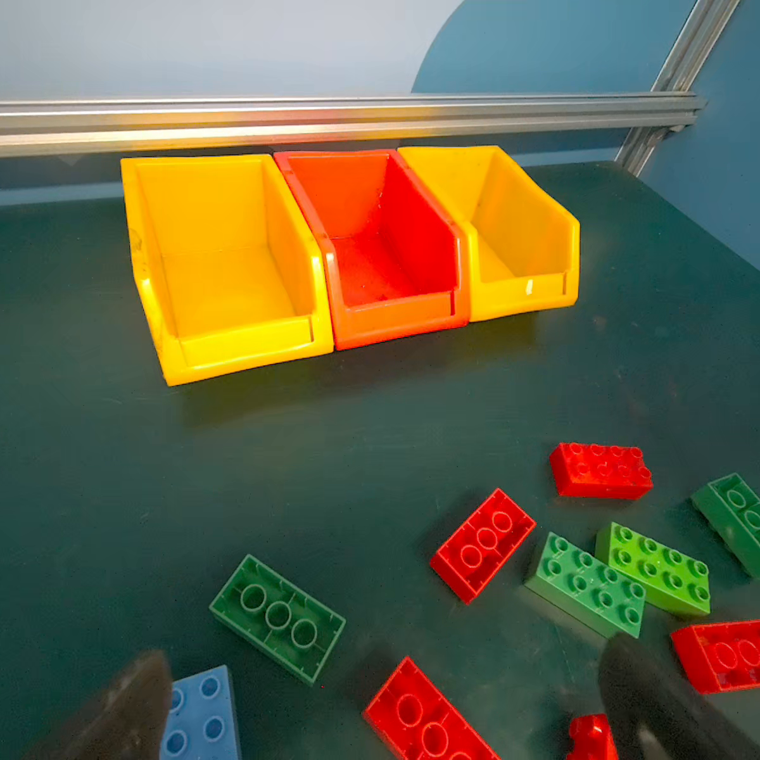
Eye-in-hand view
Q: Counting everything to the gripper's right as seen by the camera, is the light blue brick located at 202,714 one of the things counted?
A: no
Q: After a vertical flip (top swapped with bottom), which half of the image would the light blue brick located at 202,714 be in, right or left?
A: left
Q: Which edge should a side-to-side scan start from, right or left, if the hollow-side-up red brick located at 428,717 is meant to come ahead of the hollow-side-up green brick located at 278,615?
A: right
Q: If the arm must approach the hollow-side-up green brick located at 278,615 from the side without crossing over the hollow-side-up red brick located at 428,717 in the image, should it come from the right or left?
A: left
